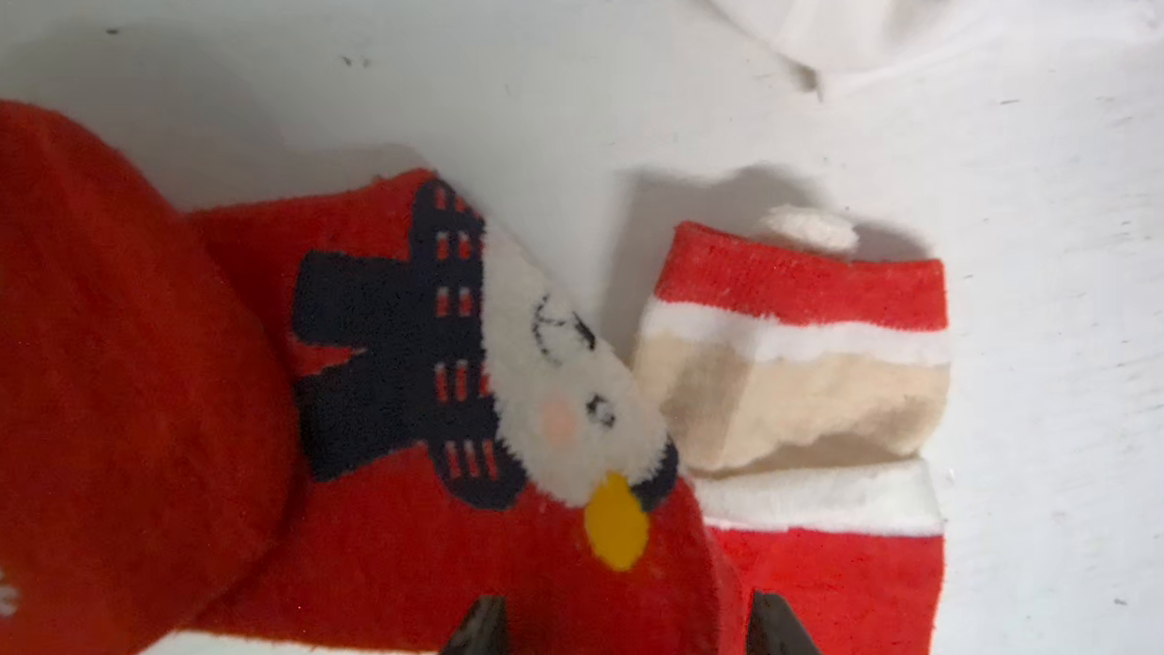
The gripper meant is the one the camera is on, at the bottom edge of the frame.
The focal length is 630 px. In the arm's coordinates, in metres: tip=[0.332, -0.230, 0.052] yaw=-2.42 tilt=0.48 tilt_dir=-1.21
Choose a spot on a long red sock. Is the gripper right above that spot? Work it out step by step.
Long red sock: pixel (823, 595)
Going straight down, the gripper lands at: (631, 628)
Gap right in the image: about 0.050 m
Gap up in the image: about -0.019 m (measured parallel to the ground, though from here the point appears above the landing spot)
Image right, in the arm's axes = (cos(yaw), sin(yaw)) = (cos(-2.42), sin(-2.42)) = (-0.751, -0.661)
Image up, in the arm's axes = (-sin(yaw), cos(yaw)) = (0.661, -0.751)
Move = gap right * image right + gap up * image up = 0.050 * (-0.751, -0.661) + (-0.019) * (0.661, -0.751) = (-0.050, -0.019) m
New position = tip + move = (0.332, -0.230) + (-0.050, -0.019) = (0.282, -0.249) m
Length of the move = sqrt((-0.050)^2 + (-0.019)^2) = 0.053 m
Lined up (within 0.02 m)? 0.053 >= 0.02, so no
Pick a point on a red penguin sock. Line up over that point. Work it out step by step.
Red penguin sock: pixel (34, 399)
Going straight down, the gripper lands at: (631, 628)
Gap right in the image: about -0.083 m
Gap up in the image: about 0.034 m
Image right, in the arm's axes = (cos(yaw), sin(yaw)) = (cos(-2.42), sin(-2.42)) = (-0.751, -0.661)
Image up, in the arm's axes = (-sin(yaw), cos(yaw)) = (0.661, -0.751)
Move = gap right * image right + gap up * image up = -0.083 * (-0.751, -0.661) + 0.034 * (0.661, -0.751) = (0.085, 0.029) m
New position = tip + move = (0.332, -0.230) + (0.085, 0.029) = (0.417, -0.201) m
Length of the move = sqrt(0.085^2 + 0.029^2) = 0.090 m
Lined up before moving (within 0.02 m)? 0.090 >= 0.02, so no
